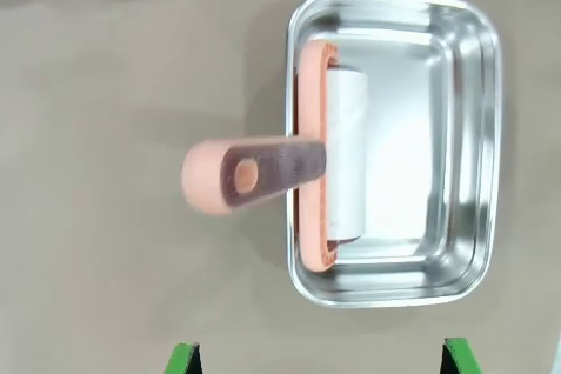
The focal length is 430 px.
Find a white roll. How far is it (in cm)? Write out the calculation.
Position in the image: (346, 82)
Endpoints: (345, 240), (347, 69)
Size in pixels = √((347 − 345)² + (240 − 69)²) = 171 px
Real size ≈ 10.1 cm
Distance from the camera = focal length × real size / size in pixels = 430 × 10.1 / 171 = 25.4 cm
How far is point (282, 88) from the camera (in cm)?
27.6
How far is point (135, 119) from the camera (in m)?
0.271
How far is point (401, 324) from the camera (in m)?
0.321
